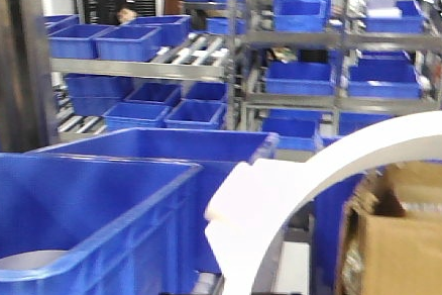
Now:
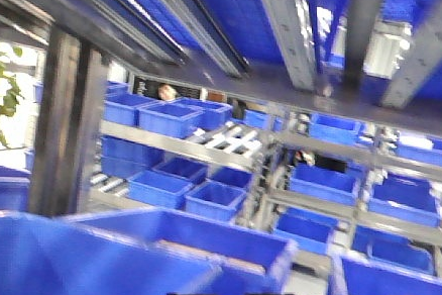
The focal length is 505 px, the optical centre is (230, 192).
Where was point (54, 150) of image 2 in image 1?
[10, 88]
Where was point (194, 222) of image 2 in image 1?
[171, 134]
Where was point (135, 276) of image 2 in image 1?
[119, 190]
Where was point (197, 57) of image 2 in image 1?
out of view
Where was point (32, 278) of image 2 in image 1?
[19, 213]
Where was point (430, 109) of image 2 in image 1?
out of view
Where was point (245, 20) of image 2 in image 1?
out of view
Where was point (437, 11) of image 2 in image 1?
out of view
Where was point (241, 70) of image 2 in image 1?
out of view
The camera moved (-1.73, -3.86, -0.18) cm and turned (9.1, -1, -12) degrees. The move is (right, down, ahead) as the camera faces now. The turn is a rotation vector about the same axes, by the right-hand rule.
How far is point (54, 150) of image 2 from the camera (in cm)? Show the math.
Match in image 1: (10, 88)
Lens distortion: small
Corrected for the turn = (10, 88) rotated by (-9.1, 1, 12) degrees = (43, 129)
Disparity in y = 129 − 150 = -21 px
Pixels from centre = 129 − 192 = -63 px
Depth = (focal length × move down − pixels from centre × move ahead) ÷ disparity = (505 × (-3.86) − (-63) × (-0.18)) ÷ (-21) = (-1949.3 − 11.34) ÷ (-21) = -1960.64 ÷ (-21) = 93.4 cm
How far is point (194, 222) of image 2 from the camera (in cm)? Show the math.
Match in image 1: (171, 134)
Lens distortion: small
Corrected for the turn = (171, 134) rotated by (-9.1, 1, 12) degrees = (185, 204)
Disparity in y = 204 − 222 = -18 px
Pixels from centre = 204 − 192 = 12 px
Depth = (focal length × move down − pixels from centre × move ahead) ÷ disparity = (505 × (-3.86) − 12 × (-0.18)) ÷ (-18) = (-1949.3 − (-2.16)) ÷ (-18) = -1947.14 ÷ (-18) = 108.2 cm
